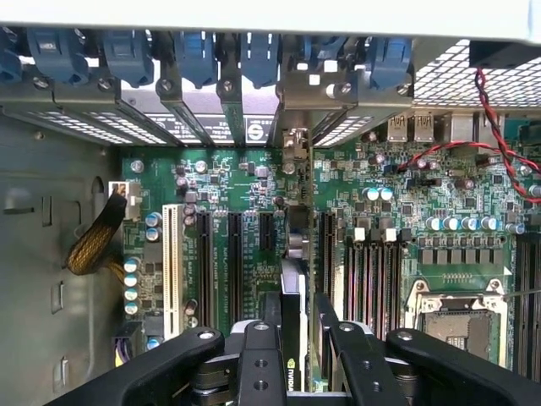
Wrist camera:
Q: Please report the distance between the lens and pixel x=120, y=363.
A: About 18.9 centimeters from the camera.
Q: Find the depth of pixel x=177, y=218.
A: I'd estimate 21.0 centimeters.
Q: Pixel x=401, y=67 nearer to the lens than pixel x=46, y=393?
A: Yes.
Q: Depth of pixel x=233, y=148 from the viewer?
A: The depth is 22.1 centimeters.
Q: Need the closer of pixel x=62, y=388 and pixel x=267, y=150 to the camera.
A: Pixel x=62, y=388 is closer to the camera.
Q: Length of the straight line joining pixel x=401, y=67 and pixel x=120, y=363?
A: ~20.3 centimeters
